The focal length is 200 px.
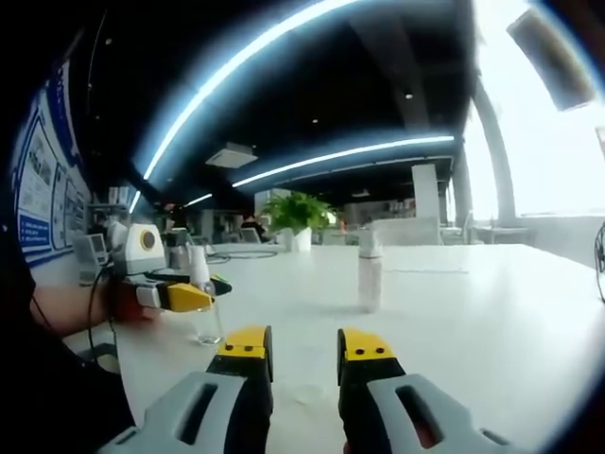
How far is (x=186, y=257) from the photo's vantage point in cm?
49.5

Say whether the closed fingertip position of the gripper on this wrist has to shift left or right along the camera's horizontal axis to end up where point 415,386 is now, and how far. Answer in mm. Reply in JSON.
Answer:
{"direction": "right", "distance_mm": 25}

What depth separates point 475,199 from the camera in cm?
269.6

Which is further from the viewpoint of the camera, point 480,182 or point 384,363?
point 480,182

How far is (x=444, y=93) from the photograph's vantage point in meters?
1.902

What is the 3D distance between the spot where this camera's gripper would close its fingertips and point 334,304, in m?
0.190

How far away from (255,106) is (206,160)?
1980 mm

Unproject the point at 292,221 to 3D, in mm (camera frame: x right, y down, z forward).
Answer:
(-93, -58, 970)

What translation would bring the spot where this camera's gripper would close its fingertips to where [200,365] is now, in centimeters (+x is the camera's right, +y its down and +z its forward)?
(-11.7, 7.1, 1.2)

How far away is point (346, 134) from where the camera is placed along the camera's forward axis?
10.845ft

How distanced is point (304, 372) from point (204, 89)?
113.05 inches

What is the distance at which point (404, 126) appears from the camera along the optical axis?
2.893m

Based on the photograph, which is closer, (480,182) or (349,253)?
(349,253)

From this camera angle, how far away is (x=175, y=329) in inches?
7.90

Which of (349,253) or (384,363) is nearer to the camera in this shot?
(384,363)

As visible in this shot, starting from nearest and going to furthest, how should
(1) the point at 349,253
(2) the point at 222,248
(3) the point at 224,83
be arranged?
1. (1) the point at 349,253
2. (2) the point at 222,248
3. (3) the point at 224,83

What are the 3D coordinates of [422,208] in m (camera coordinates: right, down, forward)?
(2.772, -0.636, 4.479)

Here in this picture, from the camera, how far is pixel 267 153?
3873mm

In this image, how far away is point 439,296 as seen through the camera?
10.82 inches

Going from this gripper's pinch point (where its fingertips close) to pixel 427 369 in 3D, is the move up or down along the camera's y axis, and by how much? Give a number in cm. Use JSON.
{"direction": "down", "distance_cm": 6.0}

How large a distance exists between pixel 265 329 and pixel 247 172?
501.3 centimetres

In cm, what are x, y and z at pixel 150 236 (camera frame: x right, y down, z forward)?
(-21.5, 0.4, 20.5)

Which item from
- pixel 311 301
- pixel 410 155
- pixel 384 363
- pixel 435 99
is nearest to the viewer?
pixel 384 363

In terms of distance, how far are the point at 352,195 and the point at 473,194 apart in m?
3.289

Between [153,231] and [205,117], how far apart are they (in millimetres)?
3272

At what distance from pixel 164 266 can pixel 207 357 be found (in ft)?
0.499

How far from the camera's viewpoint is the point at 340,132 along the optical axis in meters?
3.262
